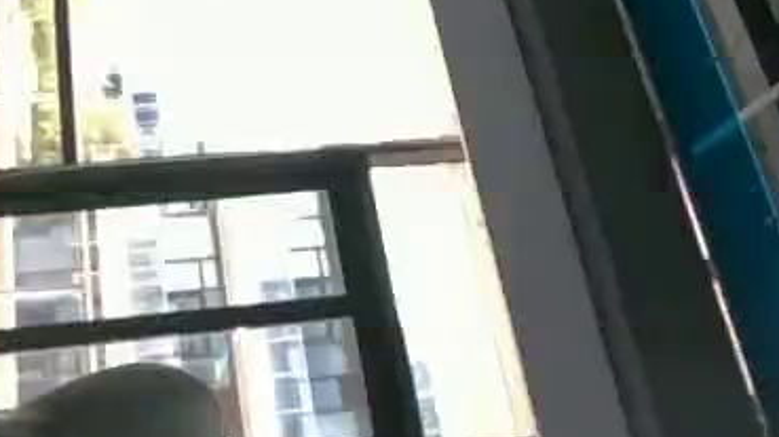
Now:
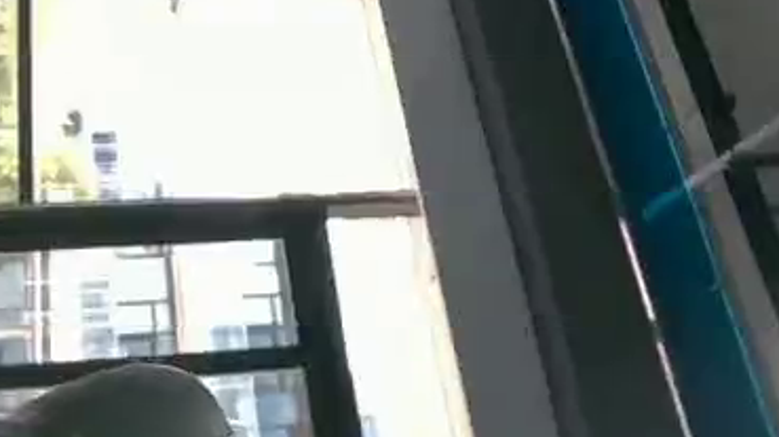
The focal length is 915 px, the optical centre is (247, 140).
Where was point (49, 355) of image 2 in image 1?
[101, 313]
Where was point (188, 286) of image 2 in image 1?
[234, 241]
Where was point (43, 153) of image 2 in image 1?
[84, 115]
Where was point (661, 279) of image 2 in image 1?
[715, 216]
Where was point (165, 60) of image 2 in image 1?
[201, 16]
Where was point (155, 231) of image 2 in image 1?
[199, 187]
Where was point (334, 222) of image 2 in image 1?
[377, 172]
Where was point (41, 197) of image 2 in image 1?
[84, 158]
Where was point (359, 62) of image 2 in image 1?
[397, 9]
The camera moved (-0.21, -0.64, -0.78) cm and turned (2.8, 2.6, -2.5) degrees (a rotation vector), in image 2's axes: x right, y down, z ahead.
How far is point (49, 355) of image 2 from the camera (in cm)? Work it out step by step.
Same point in image 1: (101, 313)
Lens distortion: small
Without the rotation = (101, 313) rotated by (-2.8, -2.6, 2.5) degrees = (48, 354)
Shift in x = 48 - 49 = -1 px, too small to triangulate
Depth by eye: about 329.1 cm
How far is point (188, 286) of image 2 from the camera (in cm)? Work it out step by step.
Same point in image 1: (234, 241)
Lens distortion: small
Without the rotation = (234, 241) rotated by (-2.8, -2.6, 2.5) degrees = (187, 285)
Shift in x = 187 - 188 = -1 px, too small to triangulate
Depth by eye: about 346.7 cm
